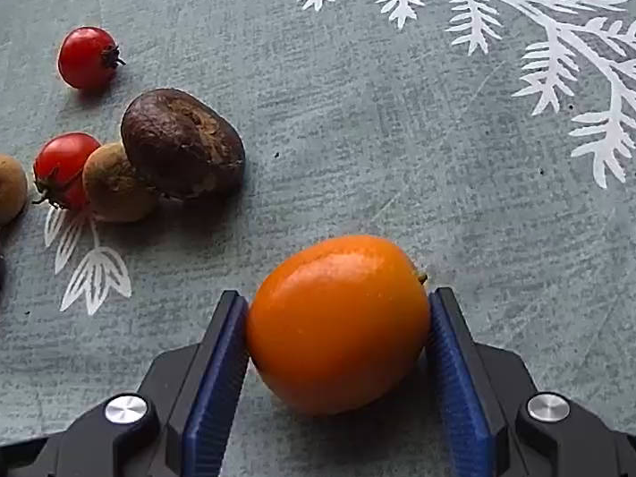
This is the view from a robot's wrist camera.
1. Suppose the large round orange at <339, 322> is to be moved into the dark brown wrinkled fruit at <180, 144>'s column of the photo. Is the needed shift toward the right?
No
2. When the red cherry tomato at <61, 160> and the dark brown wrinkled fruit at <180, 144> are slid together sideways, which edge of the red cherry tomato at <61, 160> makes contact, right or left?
Right
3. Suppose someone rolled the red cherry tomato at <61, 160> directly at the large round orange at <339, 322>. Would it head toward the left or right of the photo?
Right
